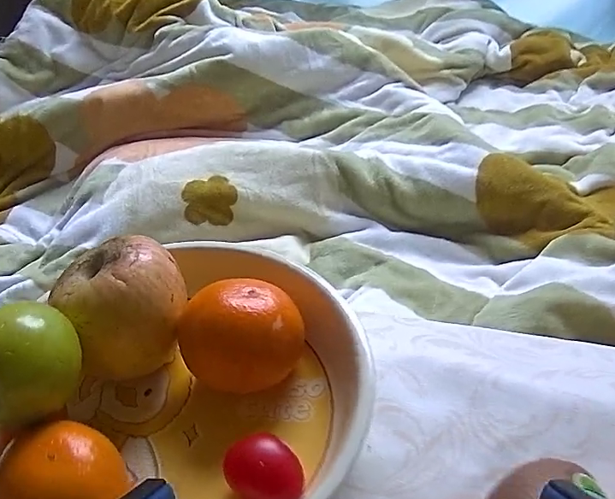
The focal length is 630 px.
the cream bowl @ column 357, row 378 further than 0.19 m from cam
Answer in JSON.
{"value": true}
For the log: distance between the small red fruit @ column 263, row 471 and the brownish apple @ column 124, row 302 (meters)? Answer in JSON.
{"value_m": 0.096}
For the spot at column 2, row 359 and the brownish apple @ column 124, row 302, which is farther from the camera? Answer in JSON.
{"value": "brownish apple @ column 124, row 302"}
Depth of the green apple @ column 22, row 353 from the viewer (meters)? Answer in JSON.
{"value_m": 0.230}
quick q: the small red fruit @ column 263, row 471 under 0.57 m from the cam? Answer in JSON.
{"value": true}
